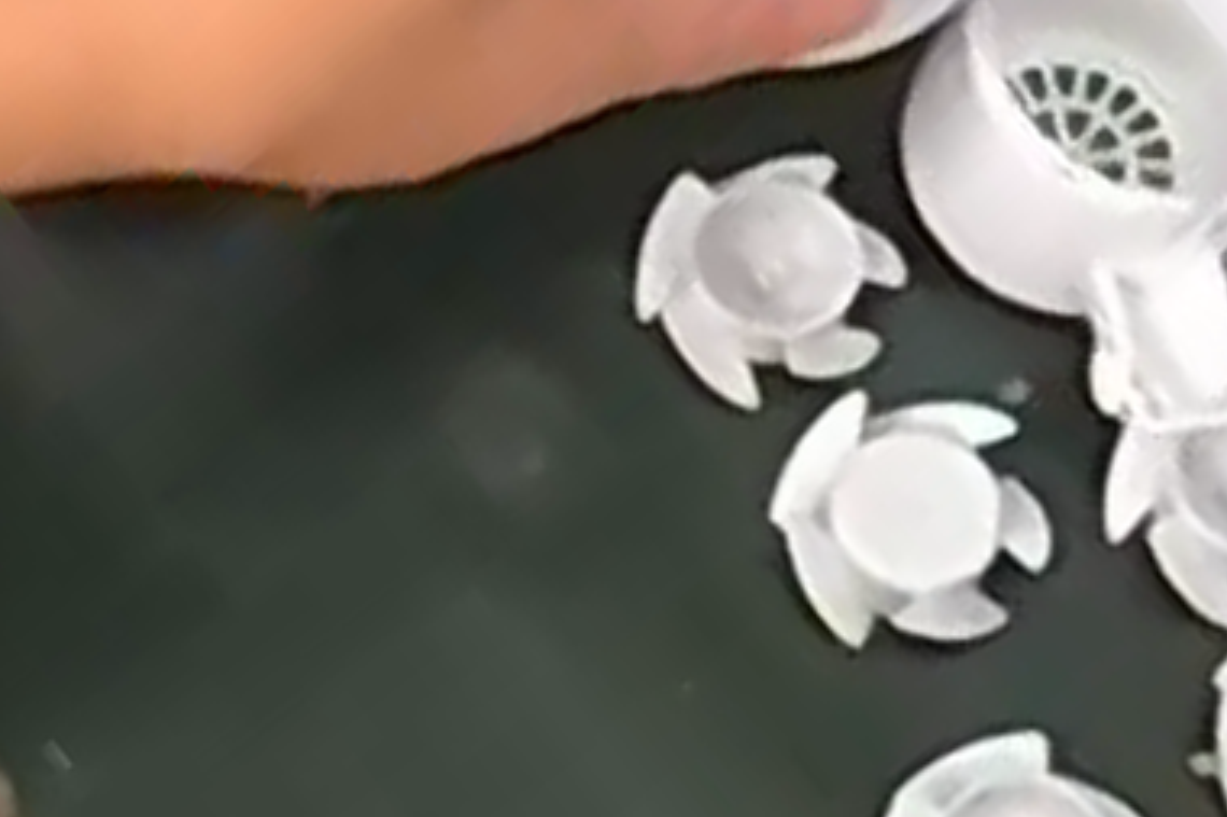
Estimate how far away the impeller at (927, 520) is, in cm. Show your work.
Edge pixels: (770, 521), (1049, 521)
True size ≈ 4.5 cm
Size in pixels = 1049 − 770 = 279 px
Focal length ≈ 2540 px
Depth = focal length × true size ÷ size in pixels = 2540 × 4.5 ÷ 279 = 41.0 cm
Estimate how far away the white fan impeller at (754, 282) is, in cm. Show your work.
Edge pixels: (633, 284), (905, 282)
True size ≈ 4.5 cm
Size in pixels = √((905 − 633)² + (284 − 282)²) = 272 px
Depth = focal length × true size ÷ size in pixels = 2540 × 4.5 ÷ 272 = 42.0 cm
